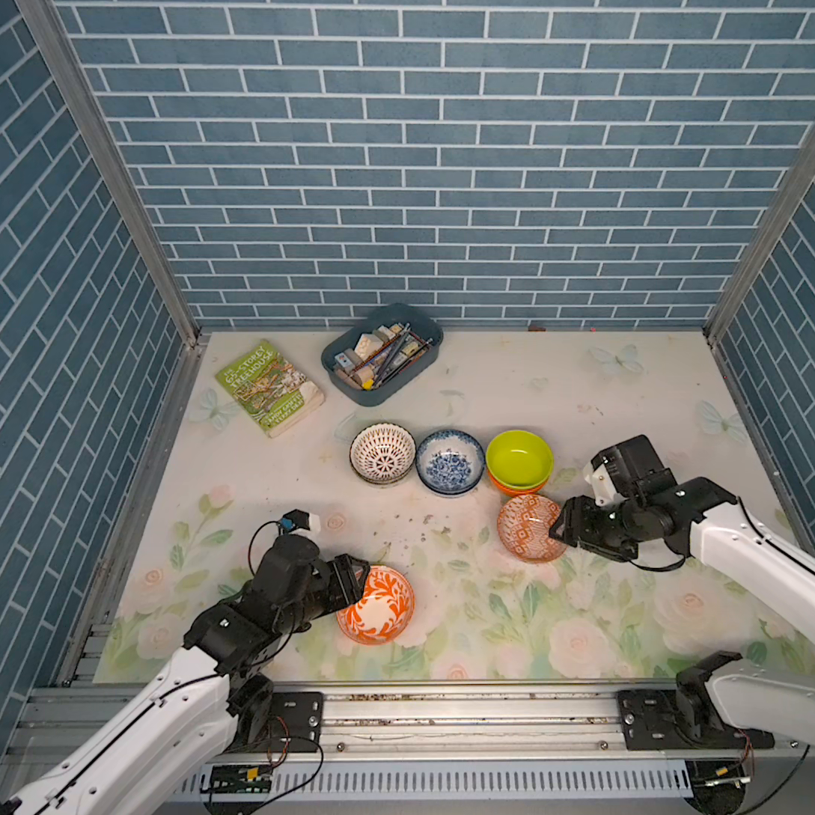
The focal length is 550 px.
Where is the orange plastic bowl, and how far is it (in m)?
(505, 488), 0.917 m
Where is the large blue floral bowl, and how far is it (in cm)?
(449, 462), 98.8 cm
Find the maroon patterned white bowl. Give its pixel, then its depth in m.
(381, 453), 0.995 m
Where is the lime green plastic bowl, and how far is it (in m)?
(519, 460), 0.985 m
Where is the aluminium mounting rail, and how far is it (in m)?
(364, 724), 0.763 m
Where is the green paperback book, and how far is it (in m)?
(276, 397), 1.077 m
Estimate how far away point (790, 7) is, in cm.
78.8
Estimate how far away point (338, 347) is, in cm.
113.6
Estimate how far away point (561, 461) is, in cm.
101.0
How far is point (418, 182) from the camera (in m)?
0.991
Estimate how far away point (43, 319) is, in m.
0.798
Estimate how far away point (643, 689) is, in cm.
77.2
